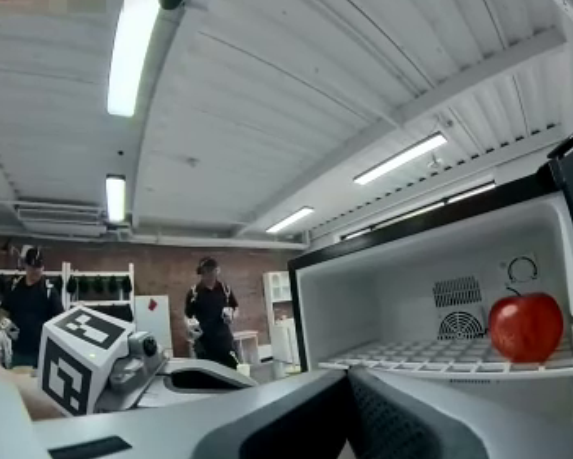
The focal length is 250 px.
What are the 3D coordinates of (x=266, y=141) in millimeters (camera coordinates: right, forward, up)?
(-231, 2662, 949)

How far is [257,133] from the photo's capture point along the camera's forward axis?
8.243ft

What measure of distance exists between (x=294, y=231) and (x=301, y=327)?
4373 millimetres

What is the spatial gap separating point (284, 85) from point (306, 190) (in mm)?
1685

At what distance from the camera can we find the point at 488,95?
177.6cm

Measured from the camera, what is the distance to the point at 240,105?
7.025 feet

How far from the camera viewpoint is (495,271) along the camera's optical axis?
11.87 inches

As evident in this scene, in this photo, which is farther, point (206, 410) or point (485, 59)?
point (485, 59)

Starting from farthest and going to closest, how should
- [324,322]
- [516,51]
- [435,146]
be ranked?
[435,146] > [516,51] > [324,322]

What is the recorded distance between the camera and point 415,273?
42.4cm

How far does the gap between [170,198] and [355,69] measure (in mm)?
3047

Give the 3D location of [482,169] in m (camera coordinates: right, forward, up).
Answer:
(2.703, 2.747, 0.924)

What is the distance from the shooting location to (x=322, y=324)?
399 mm

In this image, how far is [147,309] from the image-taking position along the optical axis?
3.576 metres

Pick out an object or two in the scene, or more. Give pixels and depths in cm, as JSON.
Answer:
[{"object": "apple", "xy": [528, 324], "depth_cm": 14.6}]

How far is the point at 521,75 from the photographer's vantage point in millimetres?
1450

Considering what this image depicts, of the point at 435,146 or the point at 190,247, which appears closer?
the point at 435,146

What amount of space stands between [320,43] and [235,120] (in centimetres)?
107.1
